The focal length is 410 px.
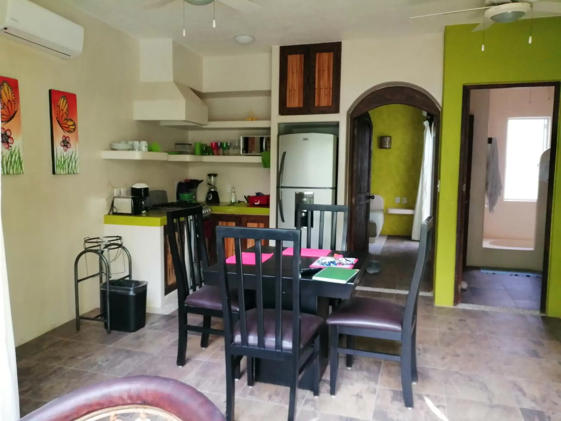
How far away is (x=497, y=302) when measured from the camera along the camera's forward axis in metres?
4.00

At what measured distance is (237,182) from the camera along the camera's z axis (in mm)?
5316

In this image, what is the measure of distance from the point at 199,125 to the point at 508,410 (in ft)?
12.7

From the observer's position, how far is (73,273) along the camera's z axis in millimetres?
3473

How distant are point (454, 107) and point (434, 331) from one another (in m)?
2.01

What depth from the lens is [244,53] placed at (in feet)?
15.5

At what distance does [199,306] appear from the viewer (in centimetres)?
262

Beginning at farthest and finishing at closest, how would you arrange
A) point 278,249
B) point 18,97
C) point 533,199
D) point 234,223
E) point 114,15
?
point 533,199
point 234,223
point 114,15
point 18,97
point 278,249

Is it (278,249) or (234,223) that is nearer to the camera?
(278,249)

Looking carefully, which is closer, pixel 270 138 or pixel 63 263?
pixel 63 263

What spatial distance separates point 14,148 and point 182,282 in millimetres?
1516

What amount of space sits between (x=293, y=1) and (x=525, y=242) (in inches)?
213

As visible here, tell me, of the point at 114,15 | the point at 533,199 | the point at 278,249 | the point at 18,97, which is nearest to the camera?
the point at 278,249

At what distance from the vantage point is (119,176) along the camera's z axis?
13.2 feet

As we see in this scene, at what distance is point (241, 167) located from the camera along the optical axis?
527 centimetres

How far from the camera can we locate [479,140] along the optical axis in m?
5.04

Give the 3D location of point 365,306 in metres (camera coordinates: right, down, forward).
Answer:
(0.50, 0.57, 2.45)

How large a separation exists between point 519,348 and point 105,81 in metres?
4.09

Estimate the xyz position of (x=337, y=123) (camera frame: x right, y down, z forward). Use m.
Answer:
(0.61, -0.92, 4.39)

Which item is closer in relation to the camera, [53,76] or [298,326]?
[298,326]

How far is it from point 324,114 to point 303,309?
2.41m

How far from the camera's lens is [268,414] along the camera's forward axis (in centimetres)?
218

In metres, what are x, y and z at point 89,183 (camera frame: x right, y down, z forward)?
(-1.69, -0.24, 3.63)
